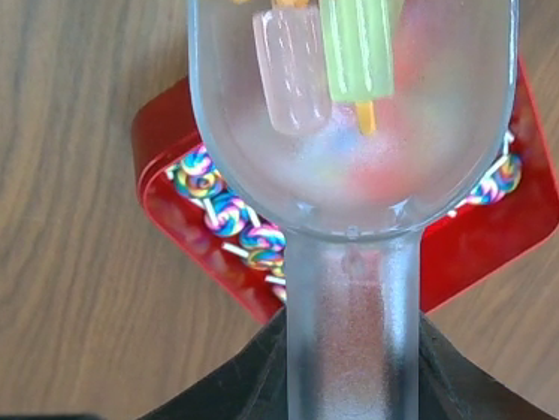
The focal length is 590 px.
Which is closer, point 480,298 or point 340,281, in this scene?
point 340,281

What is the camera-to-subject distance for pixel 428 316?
0.45 m

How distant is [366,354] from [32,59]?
0.747 ft

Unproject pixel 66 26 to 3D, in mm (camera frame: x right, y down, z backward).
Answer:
(-91, -79, -272)

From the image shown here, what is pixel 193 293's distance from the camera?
377mm

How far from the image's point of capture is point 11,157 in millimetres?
301

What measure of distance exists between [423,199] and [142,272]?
278 mm

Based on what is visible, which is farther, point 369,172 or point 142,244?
point 142,244

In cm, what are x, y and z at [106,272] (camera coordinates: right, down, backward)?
(-9.8, 3.7, -35.3)

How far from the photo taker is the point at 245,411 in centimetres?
8.2

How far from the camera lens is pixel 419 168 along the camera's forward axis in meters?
0.10

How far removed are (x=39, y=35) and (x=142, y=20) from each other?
0.04 meters

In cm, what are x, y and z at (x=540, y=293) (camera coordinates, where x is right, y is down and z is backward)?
(21.9, 7.0, -46.8)

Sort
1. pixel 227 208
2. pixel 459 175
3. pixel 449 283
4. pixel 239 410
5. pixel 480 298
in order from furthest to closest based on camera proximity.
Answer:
pixel 480 298 → pixel 449 283 → pixel 227 208 → pixel 459 175 → pixel 239 410

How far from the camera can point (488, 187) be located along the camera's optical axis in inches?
14.26

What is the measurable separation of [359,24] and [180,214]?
0.23m

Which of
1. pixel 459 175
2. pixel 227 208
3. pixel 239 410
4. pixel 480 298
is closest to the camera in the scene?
pixel 239 410

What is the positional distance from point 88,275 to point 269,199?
0.27 meters

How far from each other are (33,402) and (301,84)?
0.37 metres

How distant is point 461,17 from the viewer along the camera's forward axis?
9.9cm

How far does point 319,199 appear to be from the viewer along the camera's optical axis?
0.11m

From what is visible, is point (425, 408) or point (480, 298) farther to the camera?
point (480, 298)

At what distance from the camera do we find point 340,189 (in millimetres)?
105
